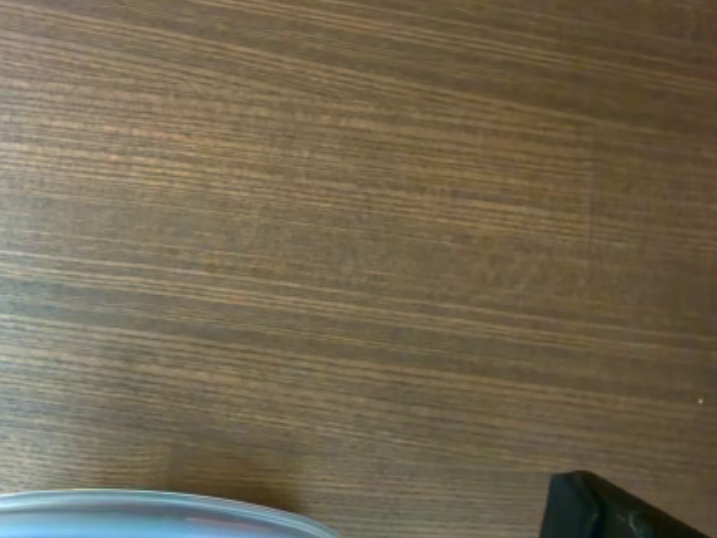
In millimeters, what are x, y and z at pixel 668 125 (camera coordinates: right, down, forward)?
(135, -63, 284)

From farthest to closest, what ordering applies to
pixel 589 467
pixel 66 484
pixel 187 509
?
pixel 589 467 → pixel 66 484 → pixel 187 509

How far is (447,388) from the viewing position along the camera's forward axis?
0.25 meters

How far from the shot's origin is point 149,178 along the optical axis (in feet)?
0.77

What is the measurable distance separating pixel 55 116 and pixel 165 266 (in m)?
0.08

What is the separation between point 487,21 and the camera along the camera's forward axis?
0.27 m

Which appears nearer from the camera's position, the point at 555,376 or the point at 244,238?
the point at 244,238

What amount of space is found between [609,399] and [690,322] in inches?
1.96

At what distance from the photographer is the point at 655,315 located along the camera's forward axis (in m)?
0.27

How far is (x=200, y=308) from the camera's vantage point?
235 millimetres

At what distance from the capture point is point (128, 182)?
23.3cm

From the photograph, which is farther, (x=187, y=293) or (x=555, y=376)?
(x=555, y=376)

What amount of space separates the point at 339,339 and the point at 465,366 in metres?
0.05

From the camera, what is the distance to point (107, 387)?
22.4 centimetres

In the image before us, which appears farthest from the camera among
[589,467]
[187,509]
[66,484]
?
[589,467]

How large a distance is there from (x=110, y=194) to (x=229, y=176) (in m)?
0.05

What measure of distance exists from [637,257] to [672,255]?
0.053ft

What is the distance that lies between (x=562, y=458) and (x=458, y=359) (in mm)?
60

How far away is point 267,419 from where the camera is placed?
9.30 inches

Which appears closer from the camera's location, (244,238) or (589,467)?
(244,238)

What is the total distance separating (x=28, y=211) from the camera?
0.22 m

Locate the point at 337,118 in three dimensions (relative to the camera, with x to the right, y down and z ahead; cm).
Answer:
(-1.0, -6.4, 25.4)

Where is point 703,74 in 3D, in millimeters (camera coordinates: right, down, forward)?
(152, -87, 289)
